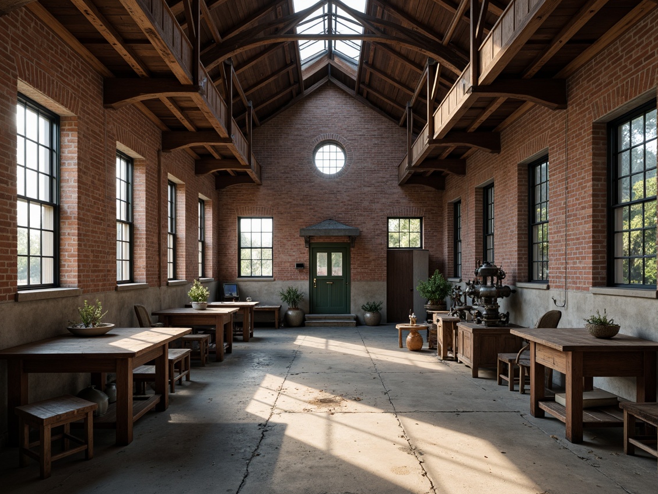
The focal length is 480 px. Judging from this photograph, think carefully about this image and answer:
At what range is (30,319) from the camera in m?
4.88

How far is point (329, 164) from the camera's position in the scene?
14637mm

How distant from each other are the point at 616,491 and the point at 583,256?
3502 millimetres

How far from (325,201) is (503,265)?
6.44 meters

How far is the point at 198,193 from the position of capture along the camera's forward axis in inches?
481

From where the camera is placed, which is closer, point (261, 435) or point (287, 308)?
point (261, 435)

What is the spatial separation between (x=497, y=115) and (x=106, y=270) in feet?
23.3

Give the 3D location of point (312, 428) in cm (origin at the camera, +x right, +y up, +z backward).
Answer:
(-17, -184, -487)

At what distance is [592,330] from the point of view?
15.9 feet

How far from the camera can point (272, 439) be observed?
4.55 metres

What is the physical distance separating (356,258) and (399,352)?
17.6 feet

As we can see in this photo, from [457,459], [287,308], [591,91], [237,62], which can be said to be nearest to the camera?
[457,459]

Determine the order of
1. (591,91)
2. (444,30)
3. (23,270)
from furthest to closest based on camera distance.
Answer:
(444,30) > (591,91) > (23,270)

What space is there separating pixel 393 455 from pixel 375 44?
9856 millimetres

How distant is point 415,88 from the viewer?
1230 centimetres

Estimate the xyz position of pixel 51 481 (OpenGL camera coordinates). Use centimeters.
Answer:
(-211, -178, -363)

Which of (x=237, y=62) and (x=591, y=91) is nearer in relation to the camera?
(x=591, y=91)

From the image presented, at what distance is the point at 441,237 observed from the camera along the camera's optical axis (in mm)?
14396

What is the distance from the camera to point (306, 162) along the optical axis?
47.5ft

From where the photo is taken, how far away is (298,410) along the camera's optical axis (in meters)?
5.48

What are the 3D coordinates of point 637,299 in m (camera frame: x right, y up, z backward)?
(3.31, -0.57, -5.15)

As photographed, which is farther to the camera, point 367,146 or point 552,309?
point 367,146

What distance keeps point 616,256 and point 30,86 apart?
7002 millimetres
